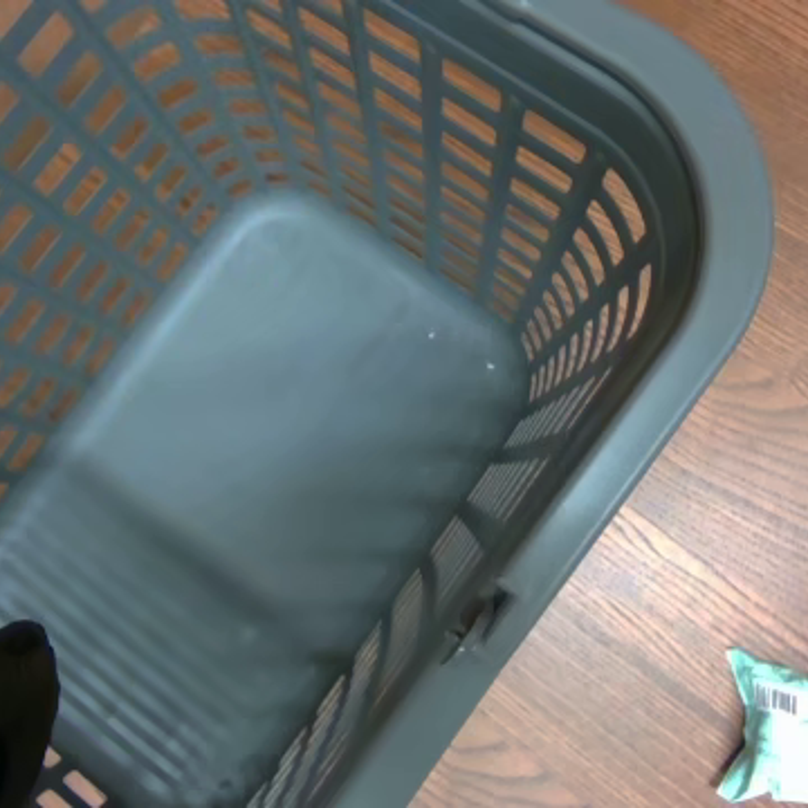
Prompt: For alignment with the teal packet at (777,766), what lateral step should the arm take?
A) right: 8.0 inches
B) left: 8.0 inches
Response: A

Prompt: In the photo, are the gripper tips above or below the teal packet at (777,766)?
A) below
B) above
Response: B

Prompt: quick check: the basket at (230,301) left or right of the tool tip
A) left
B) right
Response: A

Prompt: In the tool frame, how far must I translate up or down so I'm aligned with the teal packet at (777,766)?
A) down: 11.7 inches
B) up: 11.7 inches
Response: A

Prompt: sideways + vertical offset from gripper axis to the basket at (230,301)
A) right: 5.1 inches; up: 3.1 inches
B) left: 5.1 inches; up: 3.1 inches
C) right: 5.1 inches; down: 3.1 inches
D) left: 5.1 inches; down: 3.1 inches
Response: D

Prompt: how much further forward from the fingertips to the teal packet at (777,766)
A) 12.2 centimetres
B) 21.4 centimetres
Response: B

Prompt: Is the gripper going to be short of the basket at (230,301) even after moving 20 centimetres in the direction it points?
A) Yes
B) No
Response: A

